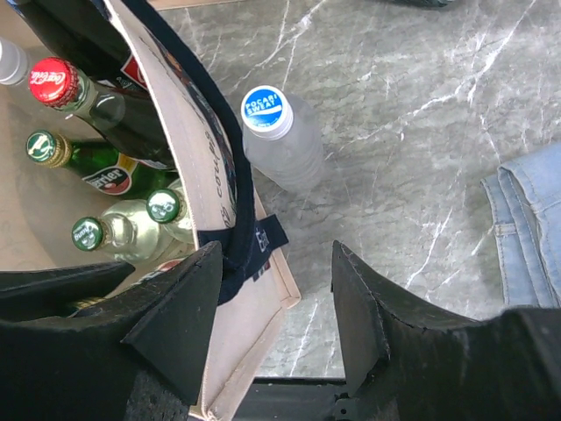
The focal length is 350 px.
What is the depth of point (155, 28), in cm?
23.7
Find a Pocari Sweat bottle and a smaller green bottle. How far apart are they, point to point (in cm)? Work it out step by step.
Pocari Sweat bottle: pixel (283, 146), depth ≈ 24.2 cm
Smaller green bottle: pixel (166, 205), depth ≈ 25.9 cm
Difference across the image ≈ 9.7 cm
Depth difference = 25.9 - 24.2 = 1.7 cm
Straight-line distance = √(difference across the image² + depth difference²) = √(9.7² + 1.7²) = 9.8 cm
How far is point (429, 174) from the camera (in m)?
0.397
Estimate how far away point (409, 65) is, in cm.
40.6
